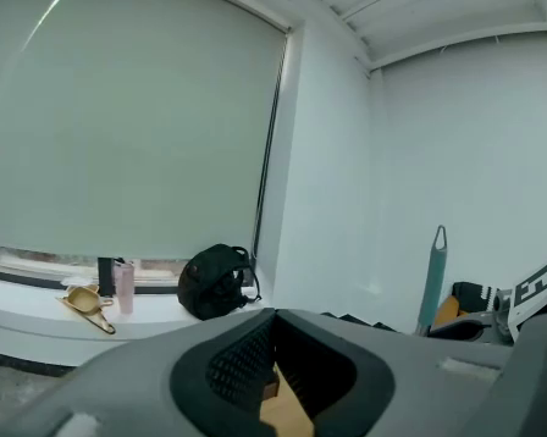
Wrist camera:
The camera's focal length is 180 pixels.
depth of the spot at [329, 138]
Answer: 1239 millimetres
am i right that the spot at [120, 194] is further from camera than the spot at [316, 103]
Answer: no
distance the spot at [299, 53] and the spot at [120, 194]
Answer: 1480 millimetres
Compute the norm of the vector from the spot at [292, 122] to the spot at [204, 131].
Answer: 533 millimetres
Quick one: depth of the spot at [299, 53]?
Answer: 1079 millimetres
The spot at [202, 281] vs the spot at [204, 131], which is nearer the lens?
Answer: the spot at [202, 281]
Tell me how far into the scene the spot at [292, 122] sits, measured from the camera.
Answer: 1077 millimetres
